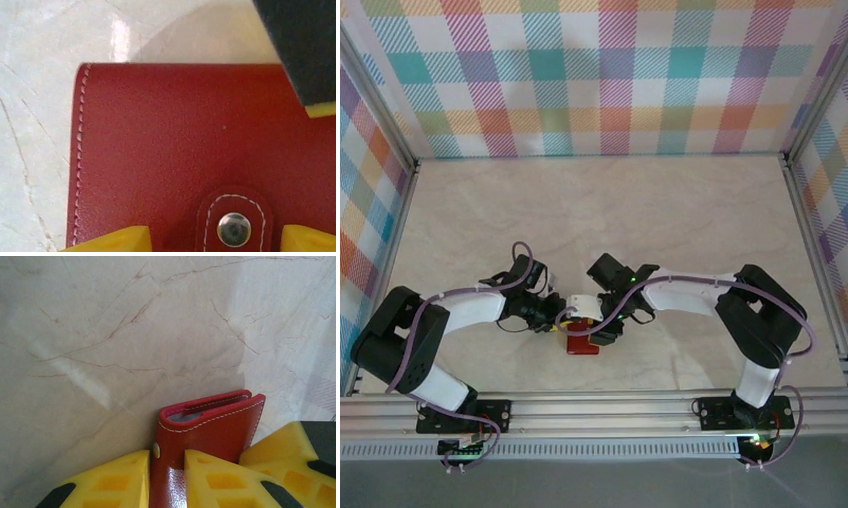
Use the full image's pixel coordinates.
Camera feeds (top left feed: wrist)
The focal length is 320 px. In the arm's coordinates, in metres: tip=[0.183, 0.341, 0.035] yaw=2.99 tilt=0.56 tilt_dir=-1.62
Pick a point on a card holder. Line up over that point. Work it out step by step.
Card holder: pixel (173, 137)
Spot straight below the gripper: (215, 243)
Offset right in the picture: about -0.013 m
Offset up in the picture: about 0.031 m
Picture right, in the arm's axes = (cos(yaw), sin(yaw)) = (cos(2.99), sin(2.99)) = (-0.989, 0.151)
Picture up, in the arm's axes = (-sin(yaw), cos(yaw)) = (-0.151, -0.989)
Move = offset right * picture right + offset up * picture up = -0.013 * (-0.989, 0.151) + 0.031 * (-0.151, -0.989) = (0.008, -0.033) m
New position = tip + move = (0.183, 0.341) + (0.008, -0.033) = (0.191, 0.308) m
Length of the move = sqrt(0.008^2 + (-0.033)^2) = 0.034 m
Lined up to begin with (within 0.02 m)? 0.034 >= 0.02, so no
